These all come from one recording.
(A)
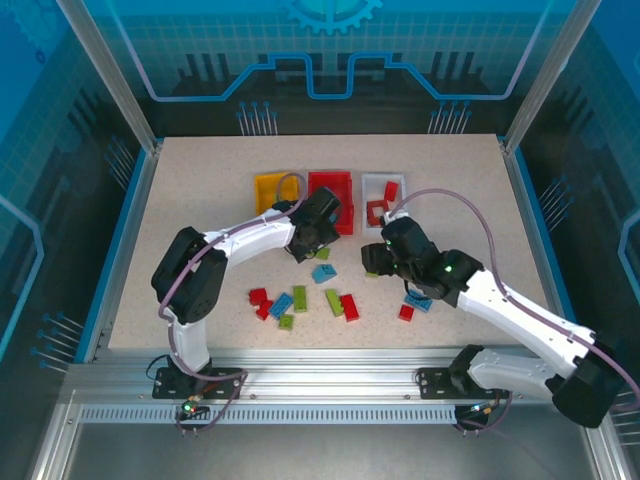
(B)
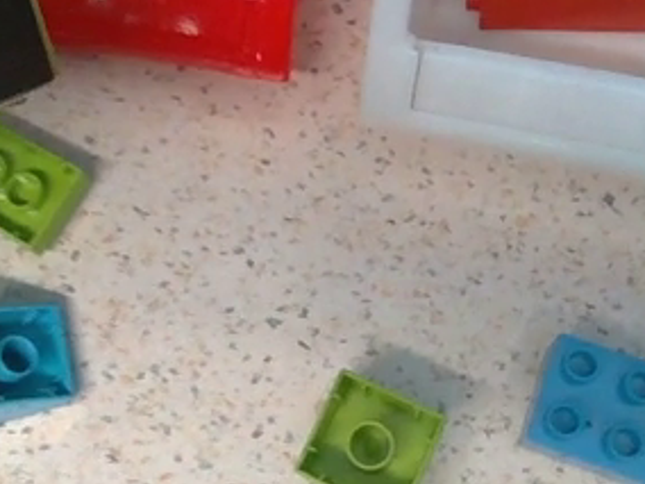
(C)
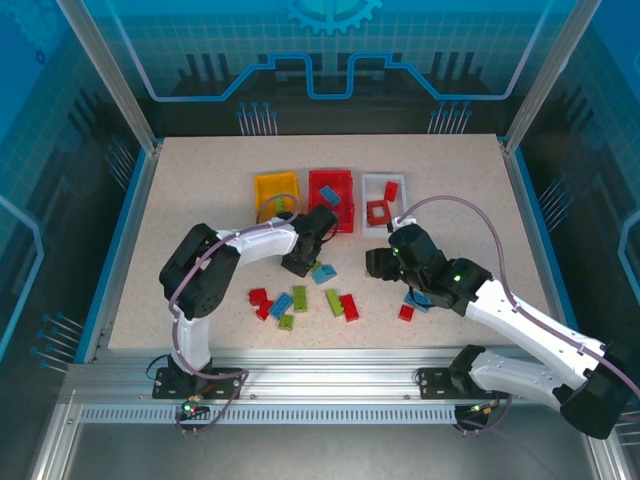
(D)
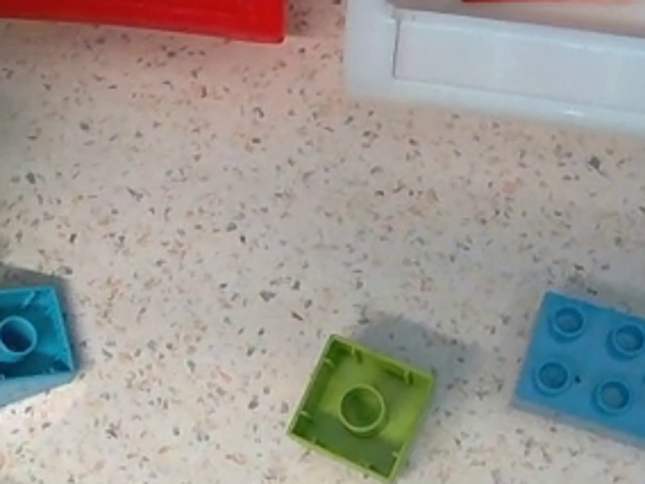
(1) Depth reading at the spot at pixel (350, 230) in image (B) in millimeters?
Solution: About 289 millimetres
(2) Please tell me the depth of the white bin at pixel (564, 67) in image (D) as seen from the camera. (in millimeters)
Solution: About 253 millimetres
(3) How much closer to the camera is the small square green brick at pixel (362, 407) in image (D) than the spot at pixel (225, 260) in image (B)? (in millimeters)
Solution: 38 millimetres
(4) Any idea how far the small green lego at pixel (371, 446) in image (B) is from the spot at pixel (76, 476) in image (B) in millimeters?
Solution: About 94 millimetres
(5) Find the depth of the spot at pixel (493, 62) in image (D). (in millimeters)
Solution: About 257 millimetres
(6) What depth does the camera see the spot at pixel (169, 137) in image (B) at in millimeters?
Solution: About 304 millimetres
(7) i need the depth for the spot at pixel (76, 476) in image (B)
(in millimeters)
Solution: About 272 millimetres
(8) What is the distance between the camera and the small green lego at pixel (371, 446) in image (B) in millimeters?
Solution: About 248 millimetres
